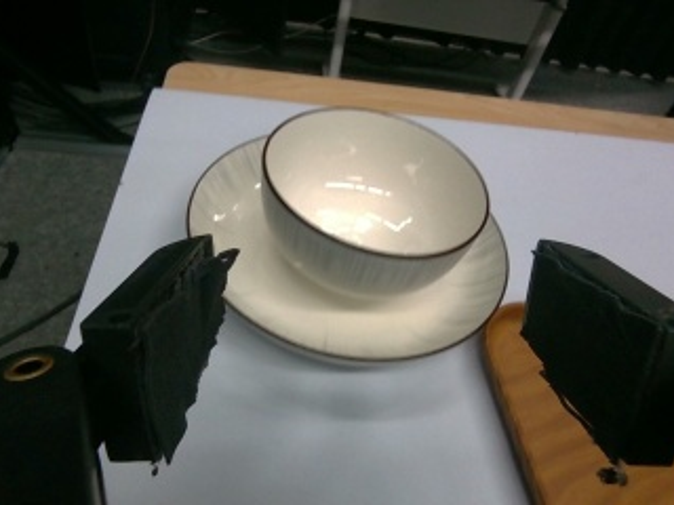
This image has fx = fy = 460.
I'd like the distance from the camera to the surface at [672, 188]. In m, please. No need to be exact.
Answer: ~0.41 m
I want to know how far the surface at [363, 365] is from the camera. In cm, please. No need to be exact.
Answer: ~20 cm
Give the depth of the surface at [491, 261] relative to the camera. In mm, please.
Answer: ~265 mm
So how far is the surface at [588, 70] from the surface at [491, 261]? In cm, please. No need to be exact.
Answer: ~255 cm
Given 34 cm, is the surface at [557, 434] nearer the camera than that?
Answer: yes
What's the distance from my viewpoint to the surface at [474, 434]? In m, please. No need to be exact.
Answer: ~0.22 m
